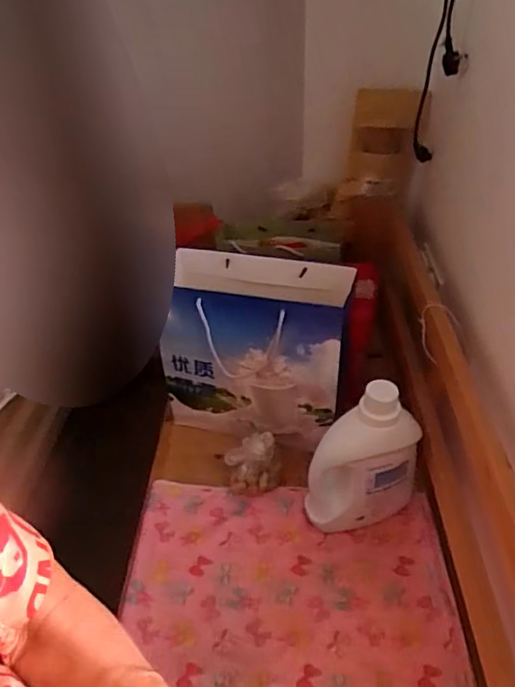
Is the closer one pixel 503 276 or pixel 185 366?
pixel 185 366

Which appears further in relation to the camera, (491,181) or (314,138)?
(491,181)

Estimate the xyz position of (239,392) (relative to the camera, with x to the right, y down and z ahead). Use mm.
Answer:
(-33, 88, 952)

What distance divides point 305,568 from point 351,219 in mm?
718

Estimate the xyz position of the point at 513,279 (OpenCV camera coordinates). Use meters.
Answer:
(0.729, -0.182, 1.506)

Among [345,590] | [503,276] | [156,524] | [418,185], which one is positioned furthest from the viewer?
[503,276]

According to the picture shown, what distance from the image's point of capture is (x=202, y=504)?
3.015ft

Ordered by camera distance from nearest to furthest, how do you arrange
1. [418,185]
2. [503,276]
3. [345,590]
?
[345,590] < [418,185] < [503,276]

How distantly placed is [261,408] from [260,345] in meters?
0.143

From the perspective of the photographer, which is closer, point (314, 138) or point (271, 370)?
point (271, 370)

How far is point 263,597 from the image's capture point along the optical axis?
786mm

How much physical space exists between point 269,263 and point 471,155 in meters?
0.637

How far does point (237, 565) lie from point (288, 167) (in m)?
0.862

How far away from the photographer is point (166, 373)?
996 mm

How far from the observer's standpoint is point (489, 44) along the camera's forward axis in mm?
1059

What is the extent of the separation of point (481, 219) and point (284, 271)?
711 millimetres

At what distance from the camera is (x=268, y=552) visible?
33.27 inches

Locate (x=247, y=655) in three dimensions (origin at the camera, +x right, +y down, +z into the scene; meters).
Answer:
(-0.014, 0.434, 0.739)

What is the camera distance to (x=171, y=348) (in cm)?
94.8

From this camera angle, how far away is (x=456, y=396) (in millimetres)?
819

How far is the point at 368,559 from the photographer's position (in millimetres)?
831

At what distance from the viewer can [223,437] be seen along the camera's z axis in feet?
3.403

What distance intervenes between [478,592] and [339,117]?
0.928m
